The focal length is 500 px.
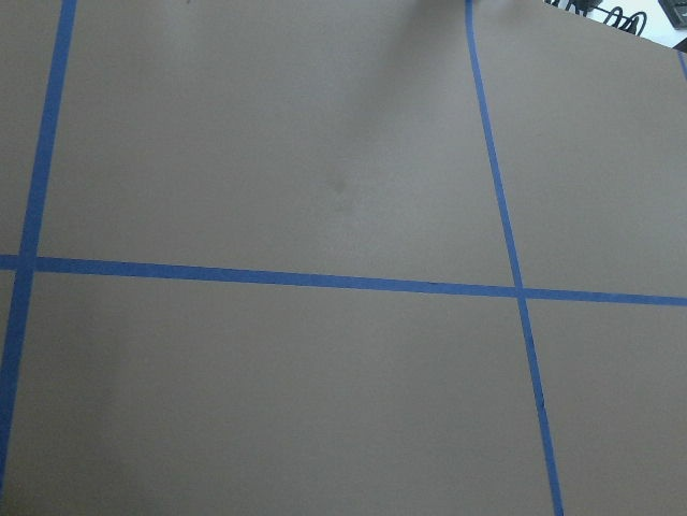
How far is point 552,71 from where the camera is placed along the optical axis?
606 millimetres

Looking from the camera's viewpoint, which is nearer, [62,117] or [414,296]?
[62,117]

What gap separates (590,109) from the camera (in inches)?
24.03

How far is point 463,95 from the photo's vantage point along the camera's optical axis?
1.740ft

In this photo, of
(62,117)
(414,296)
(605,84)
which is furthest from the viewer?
(605,84)

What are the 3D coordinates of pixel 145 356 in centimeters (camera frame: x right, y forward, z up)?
(-13.0, 32.8, -6.3)

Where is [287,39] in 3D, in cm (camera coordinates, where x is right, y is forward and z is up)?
(-5.2, 46.2, 20.5)

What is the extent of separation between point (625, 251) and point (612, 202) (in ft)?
0.192

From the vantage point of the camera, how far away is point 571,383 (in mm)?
458

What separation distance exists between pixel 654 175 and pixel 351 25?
0.416m

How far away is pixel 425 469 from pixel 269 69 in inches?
14.09

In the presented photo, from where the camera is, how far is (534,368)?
0.447 m

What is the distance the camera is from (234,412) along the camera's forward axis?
1.109 feet

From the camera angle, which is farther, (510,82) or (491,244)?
(510,82)

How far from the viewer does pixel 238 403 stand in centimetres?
34.1

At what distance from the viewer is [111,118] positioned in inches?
14.64

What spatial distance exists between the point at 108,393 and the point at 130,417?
0.020 meters

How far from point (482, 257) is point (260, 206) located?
0.698 feet

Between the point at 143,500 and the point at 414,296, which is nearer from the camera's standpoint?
the point at 143,500

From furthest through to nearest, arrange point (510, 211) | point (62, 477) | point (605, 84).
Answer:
point (605, 84)
point (510, 211)
point (62, 477)

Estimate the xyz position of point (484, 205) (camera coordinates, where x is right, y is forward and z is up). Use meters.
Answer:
(0.139, 0.489, 0.053)

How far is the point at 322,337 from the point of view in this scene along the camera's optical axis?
1.245ft

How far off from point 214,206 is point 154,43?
0.150m
